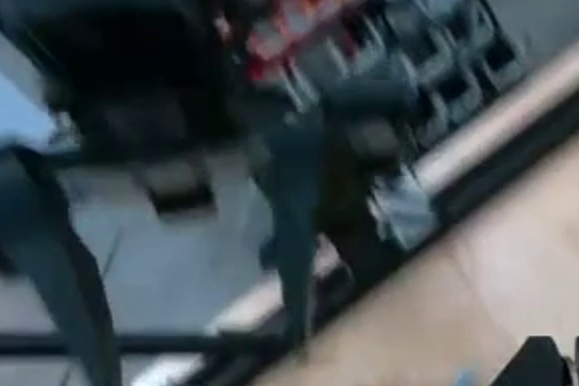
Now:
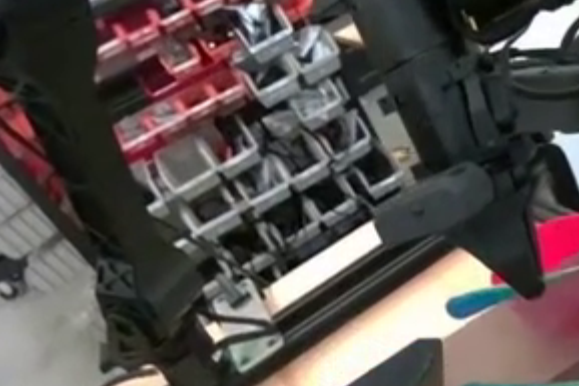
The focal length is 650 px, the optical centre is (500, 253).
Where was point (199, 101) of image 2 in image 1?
[325, 0]
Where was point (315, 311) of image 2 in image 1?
[467, 185]
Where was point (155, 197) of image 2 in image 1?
[294, 102]
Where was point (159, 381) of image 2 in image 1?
[330, 253]
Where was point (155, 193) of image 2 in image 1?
[294, 98]
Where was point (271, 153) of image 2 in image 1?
[395, 46]
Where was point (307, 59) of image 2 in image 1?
out of view
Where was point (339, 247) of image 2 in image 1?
[484, 124]
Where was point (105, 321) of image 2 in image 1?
[281, 197]
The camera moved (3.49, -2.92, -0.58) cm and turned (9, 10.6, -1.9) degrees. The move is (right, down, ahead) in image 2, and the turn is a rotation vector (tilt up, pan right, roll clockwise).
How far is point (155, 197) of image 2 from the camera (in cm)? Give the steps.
Match in image 1: (294, 102)
Lens distortion: small
Without the rotation = (294, 102) rotated by (-9, -10.6, 1.9) degrees = (163, 190)
Disparity in x = 163 - 155 = 8 px, too small to triangulate
Depth ~ 206.9 cm
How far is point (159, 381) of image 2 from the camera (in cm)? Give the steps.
Match in image 1: (330, 253)
Lens distortion: small
Without the rotation = (330, 253) rotated by (-9, -10.6, 1.9) degrees = (188, 352)
Disparity in x = 188 - 159 = 29 px
Pixels from centre = 188 - 500 = -312 px
Depth = (focal length * move right - pixels from centre * move ahead) / disparity = (650 * 3.49 - (-312) * (-0.58)) / 29 = (2268.5 - 180.96) / 29 = 2087.54 / 29 = 72.0 cm
